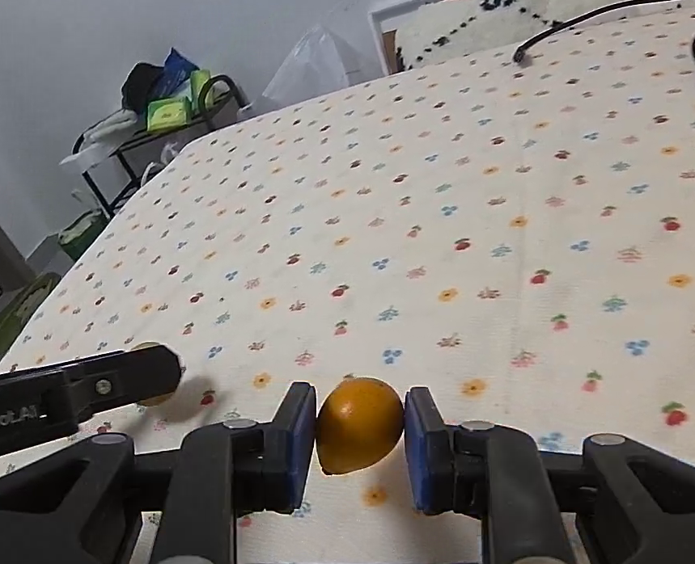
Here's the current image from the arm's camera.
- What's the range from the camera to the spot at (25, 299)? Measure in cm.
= 244.0
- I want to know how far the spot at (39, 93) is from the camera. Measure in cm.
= 210.7
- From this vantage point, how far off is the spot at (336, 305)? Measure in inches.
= 10.3
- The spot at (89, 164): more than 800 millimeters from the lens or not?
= Yes.
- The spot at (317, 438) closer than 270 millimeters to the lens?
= Yes.
